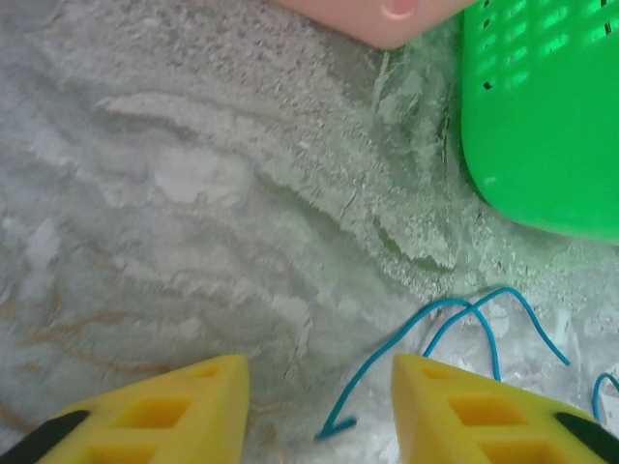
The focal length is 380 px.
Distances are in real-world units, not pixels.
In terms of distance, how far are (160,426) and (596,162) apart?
11.5cm

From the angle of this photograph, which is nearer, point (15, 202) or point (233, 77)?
point (15, 202)

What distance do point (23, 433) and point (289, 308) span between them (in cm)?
6.2

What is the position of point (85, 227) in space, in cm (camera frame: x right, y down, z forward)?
(-5.0, -0.1, 8.2)

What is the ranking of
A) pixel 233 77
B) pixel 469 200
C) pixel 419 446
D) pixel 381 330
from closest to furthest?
1. pixel 419 446
2. pixel 233 77
3. pixel 381 330
4. pixel 469 200

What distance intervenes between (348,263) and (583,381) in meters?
0.147

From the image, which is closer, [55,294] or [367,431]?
[55,294]

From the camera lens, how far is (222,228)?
97 mm

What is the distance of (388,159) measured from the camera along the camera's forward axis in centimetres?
12.6

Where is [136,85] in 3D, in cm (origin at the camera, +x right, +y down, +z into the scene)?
(-4.2, -3.5, 8.9)

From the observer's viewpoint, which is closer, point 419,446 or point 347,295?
point 419,446

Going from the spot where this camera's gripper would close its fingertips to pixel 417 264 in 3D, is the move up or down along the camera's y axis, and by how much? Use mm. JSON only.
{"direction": "up", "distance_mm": 24}

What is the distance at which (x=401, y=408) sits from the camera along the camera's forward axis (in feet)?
0.276

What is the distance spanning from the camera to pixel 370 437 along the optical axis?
0.116 m

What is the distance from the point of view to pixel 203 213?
0.095 meters

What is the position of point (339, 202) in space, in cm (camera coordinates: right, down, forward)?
(0.8, -0.9, 11.5)

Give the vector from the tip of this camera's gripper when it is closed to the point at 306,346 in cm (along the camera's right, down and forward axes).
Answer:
(-0.4, -0.3, 1.4)

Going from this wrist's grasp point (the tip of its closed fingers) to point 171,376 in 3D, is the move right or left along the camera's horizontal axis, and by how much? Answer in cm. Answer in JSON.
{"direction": "left", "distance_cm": 3.1}

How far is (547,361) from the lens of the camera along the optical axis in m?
0.165

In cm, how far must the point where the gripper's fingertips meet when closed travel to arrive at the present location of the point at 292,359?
1.4

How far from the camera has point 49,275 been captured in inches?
3.09

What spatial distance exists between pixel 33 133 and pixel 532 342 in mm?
185

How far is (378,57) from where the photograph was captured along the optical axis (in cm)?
12.6

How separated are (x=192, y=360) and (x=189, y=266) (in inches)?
0.90

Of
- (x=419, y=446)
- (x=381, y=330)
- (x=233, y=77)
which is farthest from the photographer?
(x=381, y=330)

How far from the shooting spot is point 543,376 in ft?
0.534
